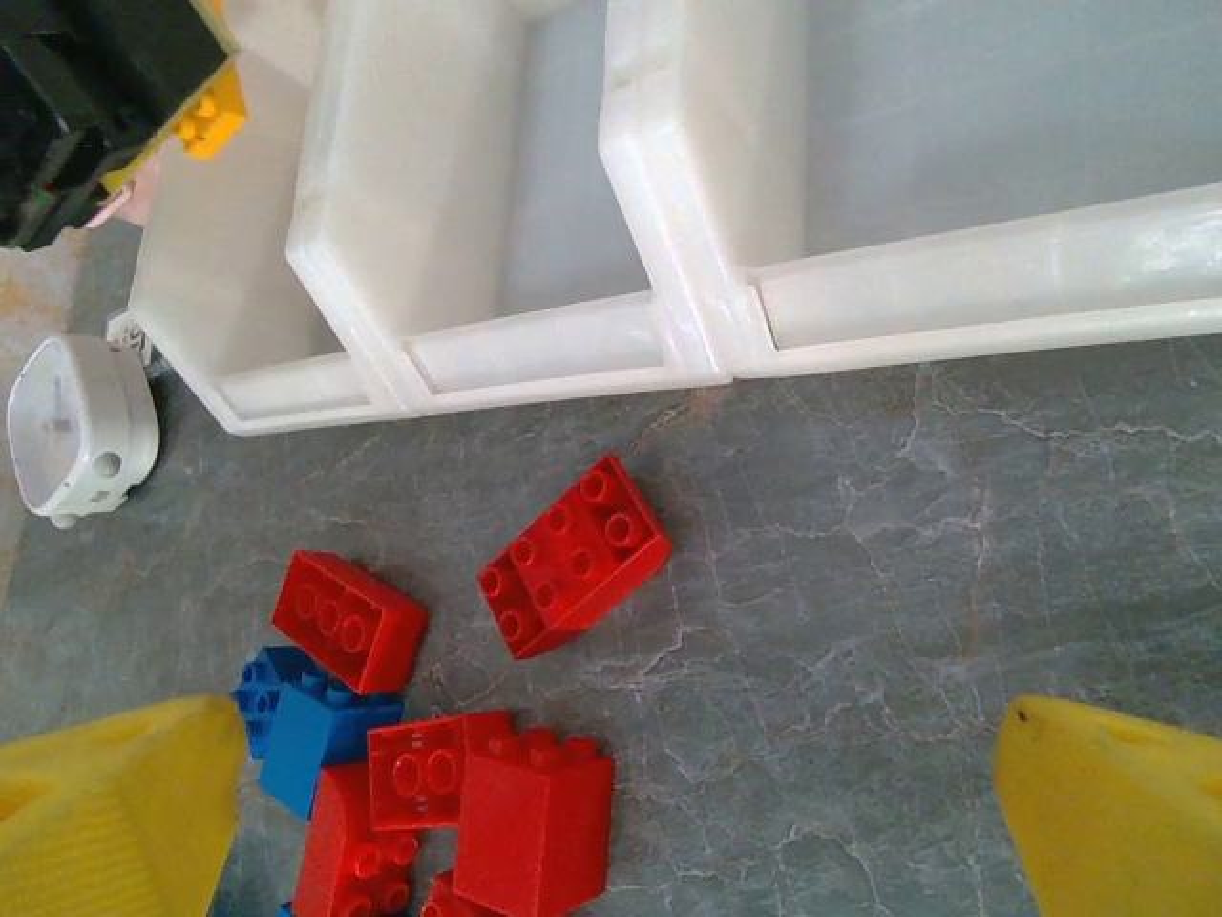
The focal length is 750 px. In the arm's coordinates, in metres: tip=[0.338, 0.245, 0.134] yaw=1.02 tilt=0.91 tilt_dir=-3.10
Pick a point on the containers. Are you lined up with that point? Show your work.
Containers: pixel (688, 335)
Going straight down, the gripper lands at: (892, 692)
Offset right in the image ≈ -0.030 m
Offset up in the image ≈ 0.086 m
Image right, in the arm's axes = (cos(yaw), sin(yaw)) = (cos(1.02), sin(1.02)) = (0.523, 0.852)
Image up, in the arm's axes = (-sin(yaw), cos(yaw)) = (-0.852, 0.523)
Move = offset right × image right + offset up × image up = -0.030 × (0.523, 0.852) + 0.086 × (-0.852, 0.523) = (-0.089, 0.019) m
New position = tip + move = (0.338, 0.245) + (-0.089, 0.019) = (0.249, 0.264) m
Distance to move = √((-0.089)² + 0.019²) = 0.091 m
Lined up (within 0.02 m)? 0.091 ≥ 0.02, so no
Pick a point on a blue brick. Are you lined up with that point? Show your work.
Blue brick: pixel (308, 717)
Going straight down, the gripper lands at: (892, 692)
Offset right in the image ≈ -0.191 m
Offset up in the image ≈ -0.013 m
Image right, in the arm's axes = (cos(yaw), sin(yaw)) = (cos(1.02), sin(1.02)) = (0.523, 0.852)
Image up, in the arm's axes = (-sin(yaw), cos(yaw)) = (-0.852, 0.523)
Move = offset right × image right + offset up × image up = -0.191 × (0.523, 0.852) + (-0.013) × (-0.852, 0.523) = (-0.089, -0.170) m
New position = tip + move = (0.338, 0.245) + (-0.089, -0.170) = (0.249, 0.075) m
Distance to move = √((-0.089)² + (-0.170)²) = 0.192 m
Lined up (within 0.02 m)? 0.192 ≥ 0.02, so no
